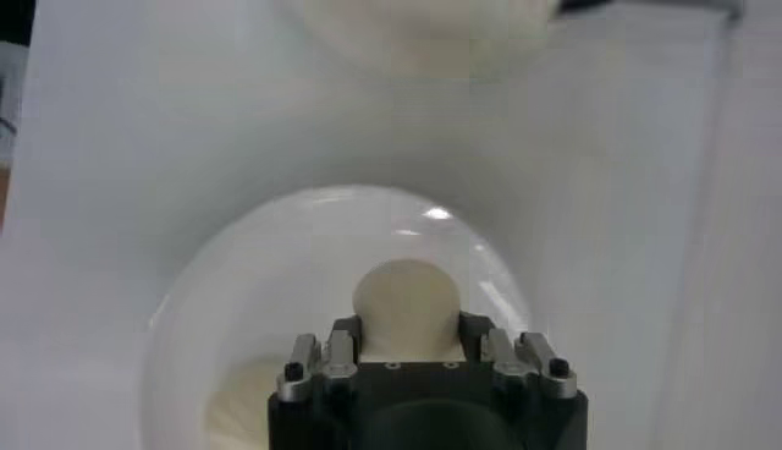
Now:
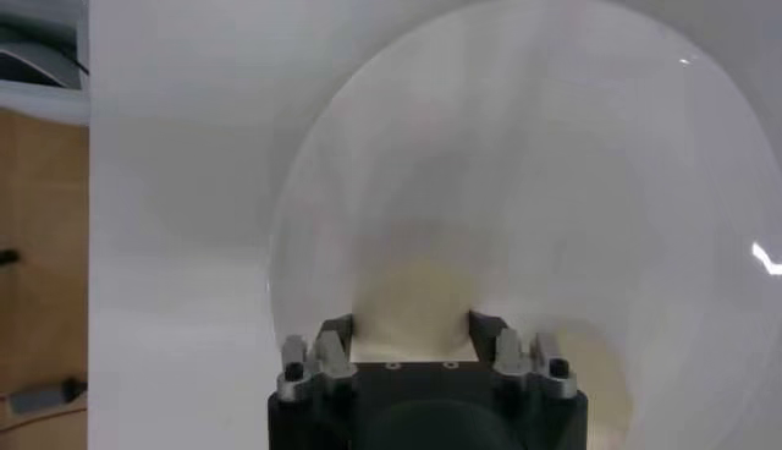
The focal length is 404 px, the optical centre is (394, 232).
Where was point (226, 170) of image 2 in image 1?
[115, 288]
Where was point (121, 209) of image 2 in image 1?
[17, 316]
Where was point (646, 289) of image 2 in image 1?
hidden
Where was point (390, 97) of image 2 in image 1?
[246, 246]
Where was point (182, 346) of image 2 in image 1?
[58, 429]
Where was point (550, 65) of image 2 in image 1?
[369, 227]
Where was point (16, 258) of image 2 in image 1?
out of view
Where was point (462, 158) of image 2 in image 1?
[302, 288]
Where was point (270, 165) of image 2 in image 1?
[152, 286]
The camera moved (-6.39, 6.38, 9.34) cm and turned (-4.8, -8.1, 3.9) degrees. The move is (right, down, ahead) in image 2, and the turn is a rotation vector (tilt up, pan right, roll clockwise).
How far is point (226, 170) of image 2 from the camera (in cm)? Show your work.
Same point in image 1: (115, 288)
Lens distortion: small
Without the rotation = (115, 288) rotated by (4.8, 8.1, -3.9) degrees = (197, 266)
Parallax in y = 266 - 170 = 96 px
Pixels from centre = 266 - 232 = 34 px
Depth = (focal length * move down - pixels from centre * move ahead) / parallax = (404 * 6.38 - 34 * 9.34) / 96 = (2577.52 - 317.56) / 96 = 2259.96 / 96 = 23.5 cm
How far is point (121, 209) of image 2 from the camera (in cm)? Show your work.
Same point in image 1: (17, 316)
Lens distortion: small
Without the rotation = (17, 316) rotated by (4.8, 8.1, -3.9) degrees = (121, 295)
Parallax in y = 295 - 209 = 86 px
Pixels from centre = 295 - 232 = 63 px
Depth = (focal length * move down - pixels from centre * move ahead) / parallax = (404 * 6.38 - 63 * 9.34) / 86 = (2577.52 - 588.42) / 86 = 1989.1 / 86 = 23.1 cm
